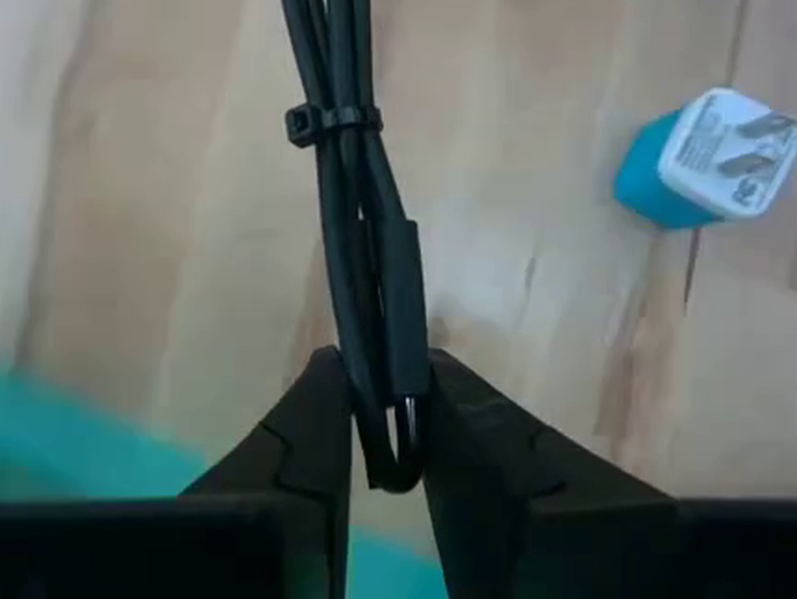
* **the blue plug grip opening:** 39 millimeters.
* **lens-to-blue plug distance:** 153 millimeters.
